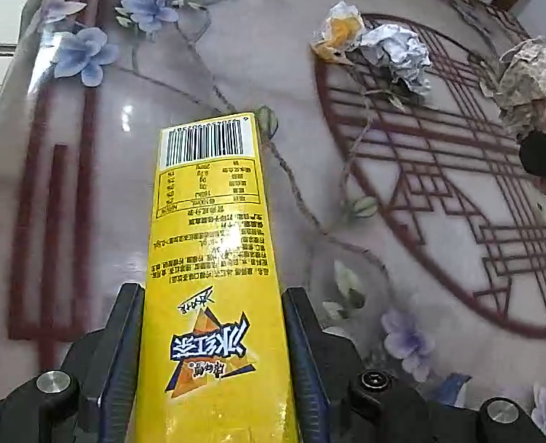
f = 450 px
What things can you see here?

I can see a yellow carton, some crumpled wrappers or paper, and black gripper fingers over a surface with a floral pattern.

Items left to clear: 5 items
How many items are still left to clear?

There are 5 items left to clear.

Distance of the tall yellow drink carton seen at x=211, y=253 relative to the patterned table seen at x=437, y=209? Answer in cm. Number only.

28.3

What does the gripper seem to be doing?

It seems to be picking up or putting down the yellow carton on the patterned surface.

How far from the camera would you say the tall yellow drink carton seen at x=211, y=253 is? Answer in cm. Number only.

11.9

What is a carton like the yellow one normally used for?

It is normally used to hold a drink.

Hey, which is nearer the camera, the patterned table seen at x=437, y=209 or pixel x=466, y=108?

patterned table seen at x=437, y=209

